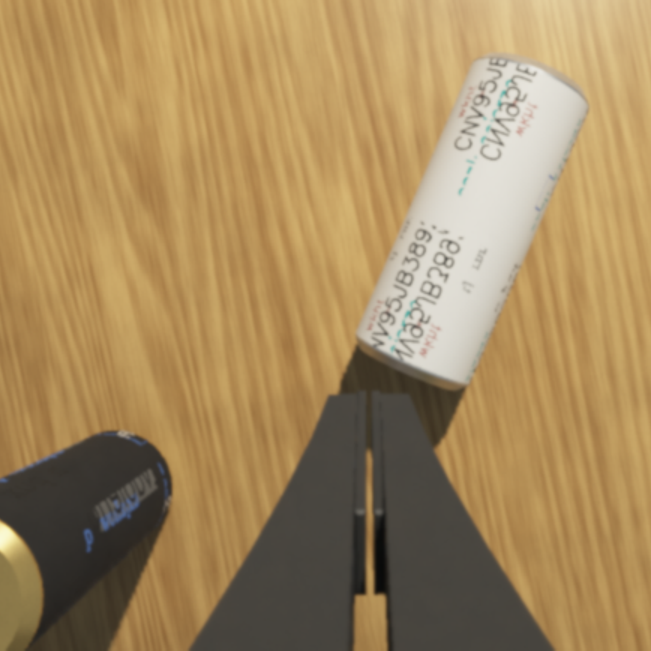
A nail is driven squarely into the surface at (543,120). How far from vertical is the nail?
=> around 21 degrees
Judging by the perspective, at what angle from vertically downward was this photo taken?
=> around 7 degrees
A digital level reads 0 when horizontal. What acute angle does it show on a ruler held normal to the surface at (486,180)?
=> around 86 degrees
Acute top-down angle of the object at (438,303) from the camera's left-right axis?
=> around 67 degrees
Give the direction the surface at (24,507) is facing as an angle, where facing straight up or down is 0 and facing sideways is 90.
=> around 90 degrees
